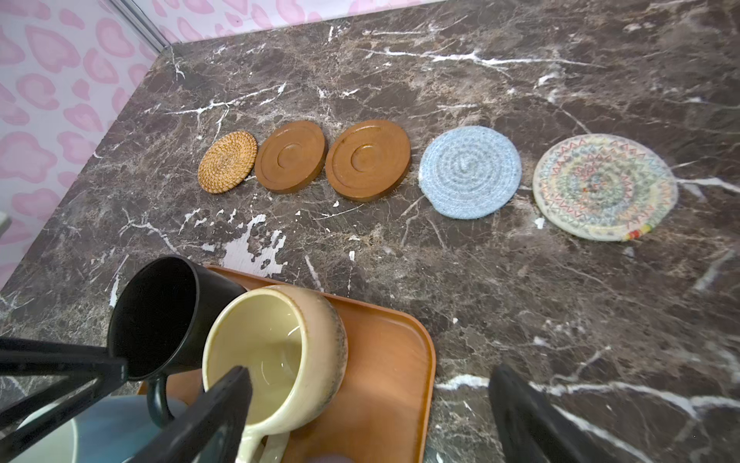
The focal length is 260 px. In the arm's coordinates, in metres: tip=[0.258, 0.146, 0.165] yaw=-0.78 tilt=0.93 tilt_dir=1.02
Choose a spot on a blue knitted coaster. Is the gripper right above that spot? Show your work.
Blue knitted coaster: pixel (470, 173)
Spot straight below the gripper: (416, 367)
Gap right in the picture ≈ 0.073 m
Gap up in the picture ≈ 0.175 m
Picture right, in the arm's axes = (cos(yaw), sin(yaw)) = (cos(-0.78), sin(-0.78)) = (0.711, -0.703)
Picture up, in the arm's axes = (-sin(yaw), cos(yaw)) = (0.703, 0.711)
Move = gap right × picture right + gap up × picture up = 0.073 × (0.711, -0.703) + 0.175 × (0.703, 0.711) = (0.175, 0.073) m
Goal = tip + move = (0.258, 0.146) + (0.175, 0.073) = (0.433, 0.219) m
Length of the move = √(0.175² + 0.073²) = 0.190 m
Lined up (within 0.02 m)? 0.190 ≥ 0.02, so no
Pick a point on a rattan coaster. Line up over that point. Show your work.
Rattan coaster: pixel (227, 161)
Spot straight below the gripper: (416, 367)
Gap right in the picture ≈ -0.264 m
Gap up in the picture ≈ 0.267 m
Picture right, in the arm's axes = (cos(yaw), sin(yaw)) = (cos(-0.78), sin(-0.78)) = (0.711, -0.703)
Picture up, in the arm's axes = (-sin(yaw), cos(yaw)) = (0.703, 0.711)
Move = gap right × picture right + gap up × picture up = -0.264 × (0.711, -0.703) + 0.267 × (0.703, 0.711) = (0.000, 0.375) m
Goal = tip + move = (0.258, 0.146) + (0.000, 0.375) = (0.258, 0.521) m
Length of the move = √(0.000² + 0.375²) = 0.375 m
Already lined up (within 0.02 m)? 0.375 ≥ 0.02, so no
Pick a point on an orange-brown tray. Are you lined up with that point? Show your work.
Orange-brown tray: pixel (384, 361)
Spot straight below the gripper: (416, 367)
Gap right in the picture ≈ -0.028 m
Gap up in the picture ≈ 0.004 m
Picture right, in the arm's axes = (cos(yaw), sin(yaw)) = (cos(-0.78), sin(-0.78)) = (0.711, -0.703)
Picture up, in the arm's axes = (-sin(yaw), cos(yaw)) = (0.703, 0.711)
Move = gap right × picture right + gap up × picture up = -0.028 × (0.711, -0.703) + 0.004 × (0.703, 0.711) = (-0.017, 0.023) m
Goal = tip + move = (0.258, 0.146) + (-0.017, 0.023) = (0.241, 0.169) m
Length of the move = √((-0.017)² + 0.023²) = 0.029 m
Lined up (within 0.02 m)? 0.029 ≥ 0.02, so no
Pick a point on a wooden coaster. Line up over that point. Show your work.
Wooden coaster: pixel (290, 157)
Spot straight below the gripper: (416, 367)
Gap right in the picture ≈ -0.152 m
Gap up in the picture ≈ 0.248 m
Picture right, in the arm's axes = (cos(yaw), sin(yaw)) = (cos(-0.78), sin(-0.78)) = (0.711, -0.703)
Picture up, in the arm's axes = (-sin(yaw), cos(yaw)) = (0.703, 0.711)
Move = gap right × picture right + gap up × picture up = -0.152 × (0.711, -0.703) + 0.248 × (0.703, 0.711) = (0.066, 0.283) m
Goal = tip + move = (0.258, 0.146) + (0.066, 0.283) = (0.324, 0.429) m
Length of the move = √(0.066² + 0.283²) = 0.291 m
Already lined up (within 0.02 m)? 0.291 ≥ 0.02, so no
